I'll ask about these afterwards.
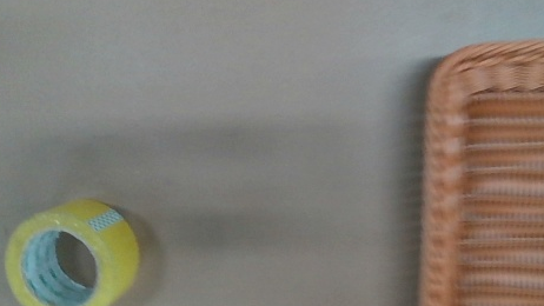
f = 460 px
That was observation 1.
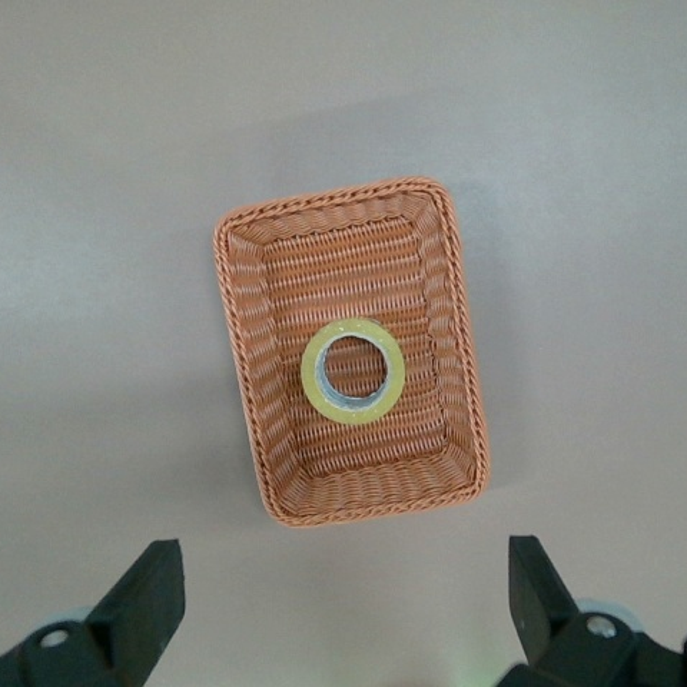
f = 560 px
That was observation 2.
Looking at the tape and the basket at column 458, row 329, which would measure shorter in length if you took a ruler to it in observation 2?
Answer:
The tape.
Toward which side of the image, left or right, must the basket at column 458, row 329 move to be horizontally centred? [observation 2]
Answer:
Left.
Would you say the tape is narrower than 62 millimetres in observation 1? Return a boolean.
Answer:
False
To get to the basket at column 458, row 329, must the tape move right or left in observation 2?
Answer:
Right.
